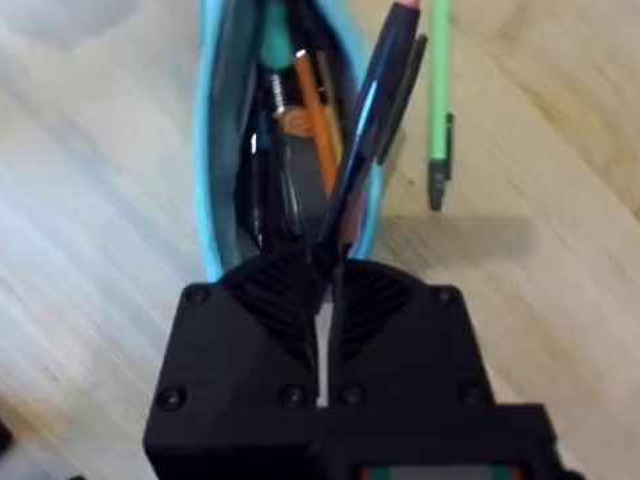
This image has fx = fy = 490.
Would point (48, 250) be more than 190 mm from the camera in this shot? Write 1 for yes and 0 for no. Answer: 1
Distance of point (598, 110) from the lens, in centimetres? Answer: Close to 32.5 cm.
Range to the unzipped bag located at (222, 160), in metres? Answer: Close to 0.258 m.
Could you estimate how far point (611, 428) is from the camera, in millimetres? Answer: Looks like 331 mm.
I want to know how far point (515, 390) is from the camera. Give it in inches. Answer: It's about 13.0 in away.
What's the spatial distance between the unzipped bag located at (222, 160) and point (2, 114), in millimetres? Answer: Straight line: 181 mm.
